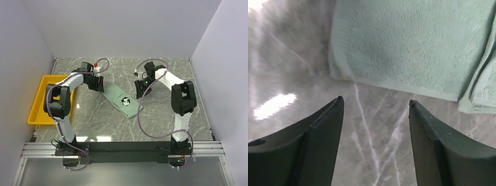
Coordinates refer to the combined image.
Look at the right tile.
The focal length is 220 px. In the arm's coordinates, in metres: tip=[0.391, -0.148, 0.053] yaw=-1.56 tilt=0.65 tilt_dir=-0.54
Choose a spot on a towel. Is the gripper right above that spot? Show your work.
Towel: pixel (418, 26)
Spot straight below the gripper: (359, 83)
Gap right in the picture ≈ 0.053 m
Gap up in the picture ≈ 0.045 m
Picture right, in the arm's axes = (cos(yaw), sin(yaw)) = (cos(-1.56), sin(-1.56)) = (0.011, -1.000)
Picture up, in the arm's axes = (-sin(yaw), cos(yaw)) = (1.000, 0.011)
Move = gap right · picture right + gap up · picture up = 0.053 · (0.011, -1.000) + 0.045 · (1.000, 0.011) = (0.046, -0.053) m
New position = tip + move = (0.391, -0.148) + (0.046, -0.053) = (0.437, -0.201) m
Length of the move = √(0.046² + (-0.053)²) = 0.070 m
Lined up (within 0.02 m)? 0.070 ≥ 0.02, so no
